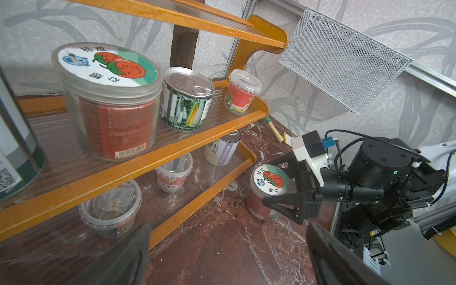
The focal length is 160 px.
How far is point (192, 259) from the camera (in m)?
0.273
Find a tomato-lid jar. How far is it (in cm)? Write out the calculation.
Pixel: (269, 181)
Edges: (253, 215), (277, 167)
Apparent size = √((277 − 253)² + (215 − 167)²) = 54 px
Real size ≈ 11.5 cm
Distance from the camera = focal length × real size / apparent size = 160 × 11.5 / 54 = 34.1 cm
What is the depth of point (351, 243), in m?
0.407
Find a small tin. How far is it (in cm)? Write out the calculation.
Pixel: (187, 89)
Edges: (173, 129), (193, 70)
Apparent size = √((193 − 173)² + (129 − 70)²) = 62 px
Real size ≈ 9.4 cm
Distance from the camera = focal length × real size / apparent size = 160 × 9.4 / 62 = 24.3 cm
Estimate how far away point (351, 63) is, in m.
0.560
